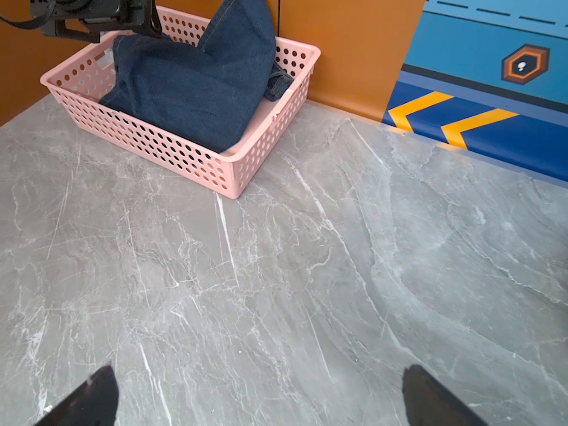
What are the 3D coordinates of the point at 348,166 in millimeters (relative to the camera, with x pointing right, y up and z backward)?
(91, 64, -430)

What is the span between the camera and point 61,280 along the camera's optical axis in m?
0.31

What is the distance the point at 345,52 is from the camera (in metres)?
0.46

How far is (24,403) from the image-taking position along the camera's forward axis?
0.813ft

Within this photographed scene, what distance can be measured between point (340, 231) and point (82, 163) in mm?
390

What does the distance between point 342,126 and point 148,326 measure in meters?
0.39

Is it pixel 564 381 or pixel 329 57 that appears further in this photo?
pixel 329 57

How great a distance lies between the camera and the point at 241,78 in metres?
0.44

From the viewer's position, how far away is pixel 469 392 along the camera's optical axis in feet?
0.92

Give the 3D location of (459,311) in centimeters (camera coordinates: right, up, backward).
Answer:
(18.3, -9.8, -32.1)

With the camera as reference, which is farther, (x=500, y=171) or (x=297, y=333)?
(x=500, y=171)

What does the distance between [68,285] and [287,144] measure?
1.117 ft

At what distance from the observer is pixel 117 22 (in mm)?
292

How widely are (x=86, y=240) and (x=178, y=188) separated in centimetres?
13.0

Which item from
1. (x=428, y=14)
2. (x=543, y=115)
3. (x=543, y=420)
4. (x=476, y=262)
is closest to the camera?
(x=543, y=420)

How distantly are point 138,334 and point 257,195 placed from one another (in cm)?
21.1

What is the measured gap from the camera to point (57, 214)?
36.1 centimetres

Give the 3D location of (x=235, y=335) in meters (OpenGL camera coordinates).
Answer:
(-0.051, -0.119, -0.293)

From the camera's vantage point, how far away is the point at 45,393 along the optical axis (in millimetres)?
253

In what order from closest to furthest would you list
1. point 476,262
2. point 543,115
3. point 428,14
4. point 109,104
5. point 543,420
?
point 543,420
point 476,262
point 428,14
point 543,115
point 109,104

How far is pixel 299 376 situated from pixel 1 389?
0.29 meters

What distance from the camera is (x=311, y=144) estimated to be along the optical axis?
17.85 inches

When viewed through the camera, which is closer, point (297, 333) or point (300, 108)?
point (297, 333)
